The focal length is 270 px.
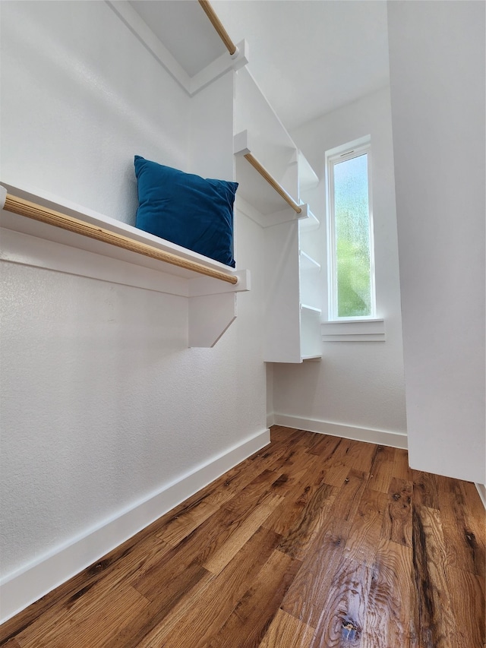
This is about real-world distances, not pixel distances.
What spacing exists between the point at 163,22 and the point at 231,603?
5.90ft

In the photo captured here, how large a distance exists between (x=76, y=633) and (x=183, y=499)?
49 centimetres

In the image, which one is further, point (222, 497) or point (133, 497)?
point (222, 497)

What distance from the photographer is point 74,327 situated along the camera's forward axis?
2.51 ft

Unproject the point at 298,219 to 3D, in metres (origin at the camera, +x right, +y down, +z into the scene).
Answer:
(0.33, -0.61, 1.60)

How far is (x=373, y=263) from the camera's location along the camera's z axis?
176cm

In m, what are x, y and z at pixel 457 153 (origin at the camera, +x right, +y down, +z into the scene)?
(0.33, -0.26, 0.42)

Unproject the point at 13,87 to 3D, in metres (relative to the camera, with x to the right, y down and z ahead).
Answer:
(-0.57, -0.59, 0.68)

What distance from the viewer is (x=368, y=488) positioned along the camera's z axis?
3.76 feet

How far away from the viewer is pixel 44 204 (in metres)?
0.57

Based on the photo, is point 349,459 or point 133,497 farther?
point 349,459

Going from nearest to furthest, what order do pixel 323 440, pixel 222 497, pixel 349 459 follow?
pixel 222 497 → pixel 349 459 → pixel 323 440

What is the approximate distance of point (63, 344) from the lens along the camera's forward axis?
74cm

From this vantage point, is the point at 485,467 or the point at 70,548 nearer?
the point at 485,467

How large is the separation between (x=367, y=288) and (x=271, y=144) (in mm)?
1055

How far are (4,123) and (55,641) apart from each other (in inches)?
45.8

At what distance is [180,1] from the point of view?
0.91 metres

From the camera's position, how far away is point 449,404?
0.43 meters

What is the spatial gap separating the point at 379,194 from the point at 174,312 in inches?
61.0

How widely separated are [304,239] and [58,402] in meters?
1.81

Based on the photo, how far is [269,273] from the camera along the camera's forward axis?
1671 mm

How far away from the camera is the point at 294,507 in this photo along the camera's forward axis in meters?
1.01

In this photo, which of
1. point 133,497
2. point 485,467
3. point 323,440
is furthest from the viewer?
point 323,440
